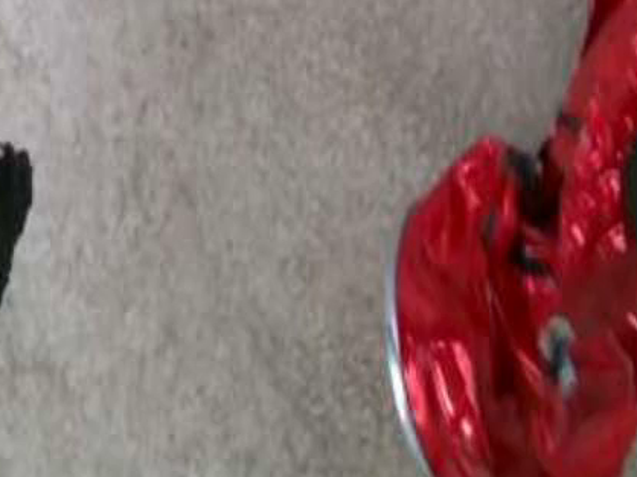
The distance from the camera to the crushed red can at (x=636, y=133) is 121 mm.
The camera is separated from the point at (x=37, y=342) by 266 mm.
Relative to the camera, the point at (x=154, y=72) sits at a depth of 231 mm.
The point at (x=37, y=342) lies at a distance from the crushed red can at (x=636, y=133) of about 214 mm.
Between the point at (x=267, y=392) and the point at (x=154, y=72), the distance is 82 mm.
Of the point at (x=508, y=131) and the point at (x=558, y=302), the one sitting further away is the point at (x=508, y=131).
The distance between the lens and the point at (x=518, y=197) is 145 mm.
In camera coordinates, the point at (x=566, y=35) has a depth of 171 mm.
